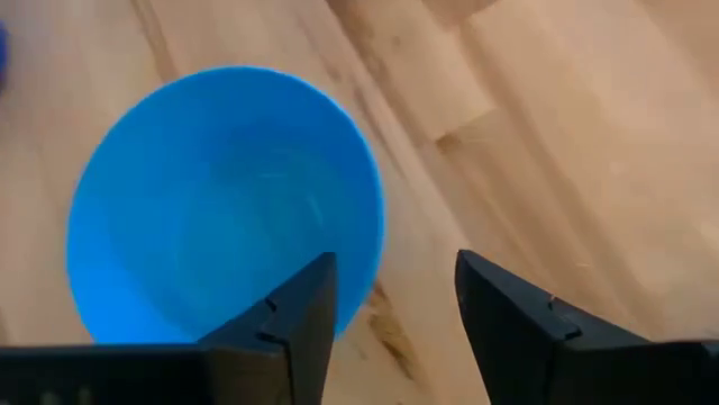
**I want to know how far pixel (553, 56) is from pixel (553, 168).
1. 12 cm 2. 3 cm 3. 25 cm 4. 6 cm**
4. 6 cm

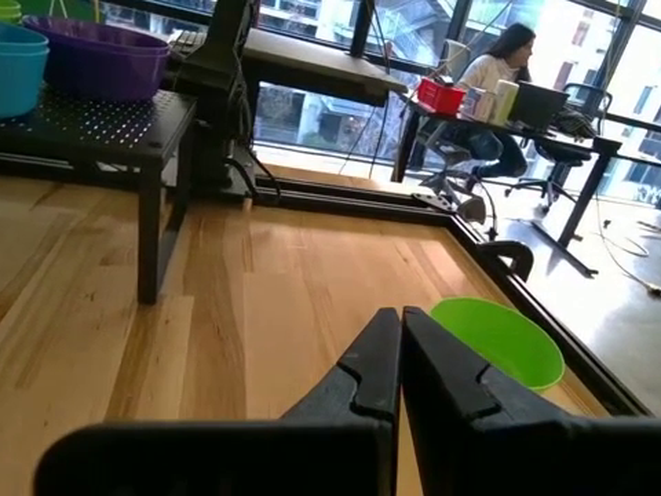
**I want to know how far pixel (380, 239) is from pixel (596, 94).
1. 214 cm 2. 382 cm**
2. 382 cm

